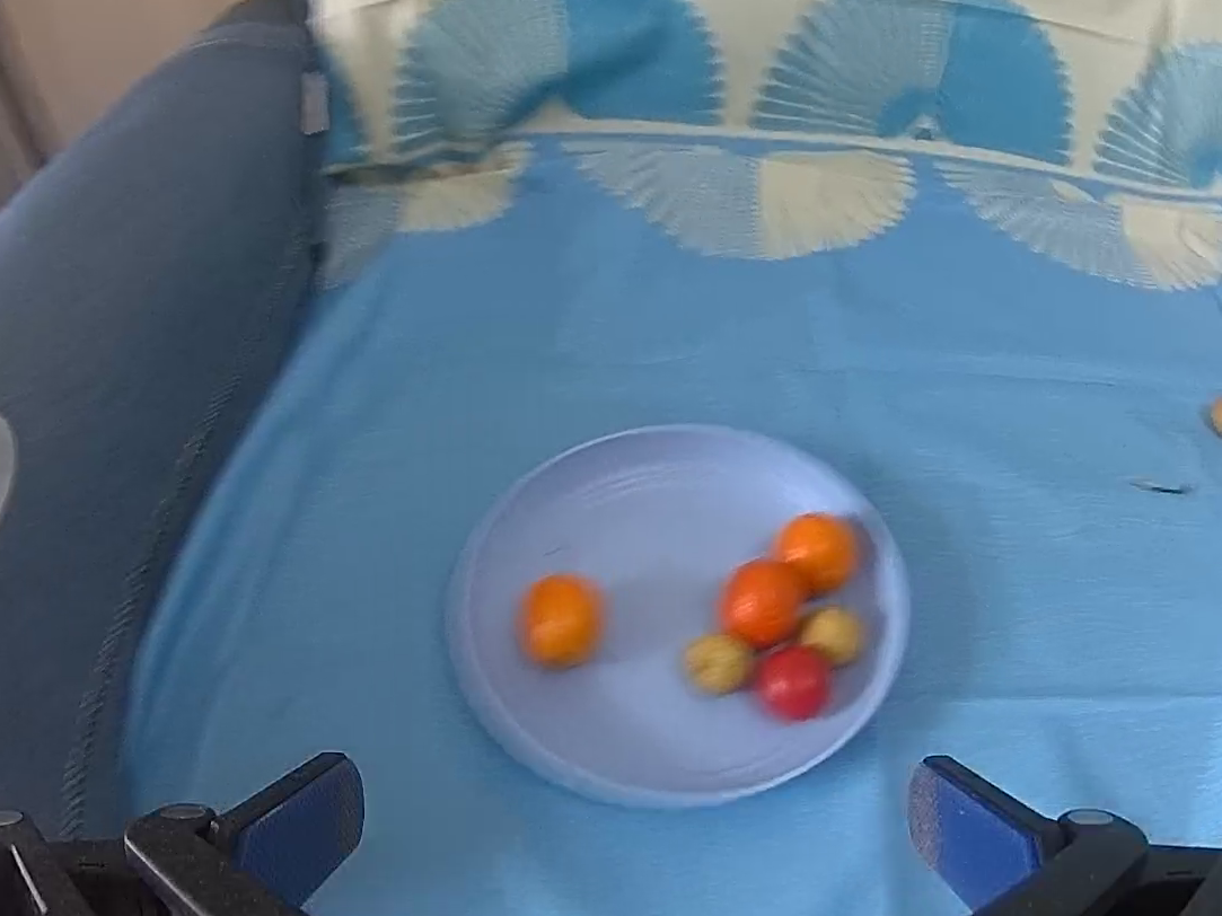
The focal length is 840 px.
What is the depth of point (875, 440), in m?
0.443
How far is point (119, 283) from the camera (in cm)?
36.7
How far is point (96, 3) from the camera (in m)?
0.631
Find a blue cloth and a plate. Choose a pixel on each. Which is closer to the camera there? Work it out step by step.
Blue cloth: pixel (1060, 596), depth ≈ 37.8 cm
Plate: pixel (552, 742), depth ≈ 33.8 cm
Comparison: 33.8 < 37.8
Closer to the camera: plate
